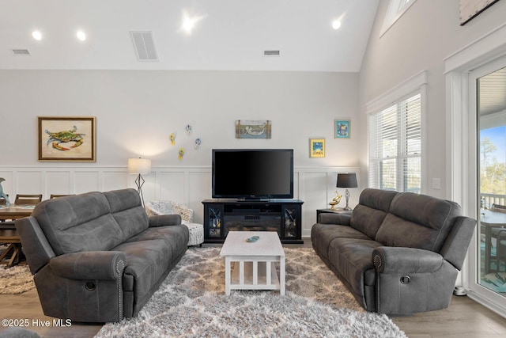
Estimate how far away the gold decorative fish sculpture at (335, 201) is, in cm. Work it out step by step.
Opposite edges: (339, 193), (330, 209)
Actual span ≈ 31.9 cm
Span in pixels = √((339 − 330)² + (209 − 193)²) = 18 px
Focal length ≈ 270 px
Distance from the camera = focal length × actual span ÷ span in pixels = 270 × 31.9 ÷ 18 = 478.5 cm
